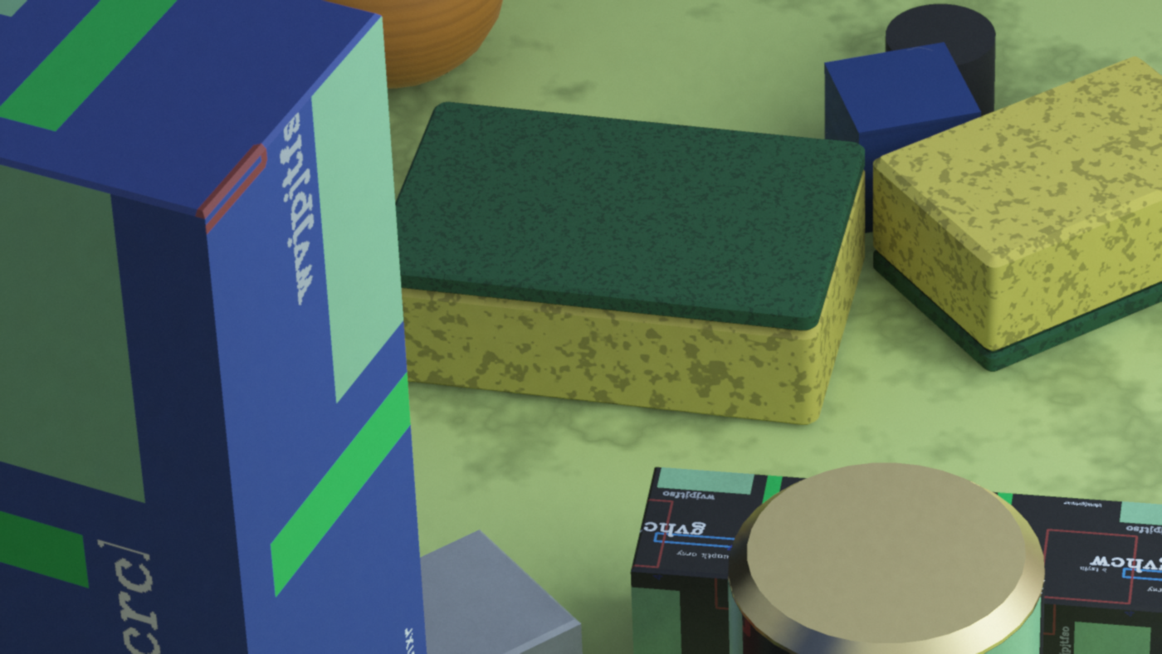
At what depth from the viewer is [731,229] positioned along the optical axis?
1.301m

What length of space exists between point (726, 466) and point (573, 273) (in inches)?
2.44

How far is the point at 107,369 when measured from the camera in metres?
0.824

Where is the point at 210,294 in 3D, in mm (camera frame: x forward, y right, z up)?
(803, -58, 5)

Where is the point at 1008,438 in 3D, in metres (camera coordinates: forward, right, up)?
(1.290, 0.107, -0.028)

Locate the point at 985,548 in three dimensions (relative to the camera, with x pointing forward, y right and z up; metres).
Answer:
(1.069, 0.084, -0.046)

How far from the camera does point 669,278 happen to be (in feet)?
4.217

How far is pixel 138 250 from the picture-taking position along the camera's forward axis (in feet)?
2.640

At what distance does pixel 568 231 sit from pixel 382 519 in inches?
16.53

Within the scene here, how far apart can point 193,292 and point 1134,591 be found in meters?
0.424

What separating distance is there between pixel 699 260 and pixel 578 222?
0.114 feet

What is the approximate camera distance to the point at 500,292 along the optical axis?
1.289m

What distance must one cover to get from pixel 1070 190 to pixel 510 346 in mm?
149

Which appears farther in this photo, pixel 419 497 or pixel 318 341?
pixel 419 497

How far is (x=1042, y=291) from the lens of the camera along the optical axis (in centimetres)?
130.3

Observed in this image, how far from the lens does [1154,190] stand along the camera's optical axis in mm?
1309

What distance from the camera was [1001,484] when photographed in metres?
1.276

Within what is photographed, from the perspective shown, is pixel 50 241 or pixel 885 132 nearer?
pixel 50 241

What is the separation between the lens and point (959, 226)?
1299mm

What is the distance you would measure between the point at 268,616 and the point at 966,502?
0.867ft

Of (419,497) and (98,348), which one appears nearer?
(98,348)
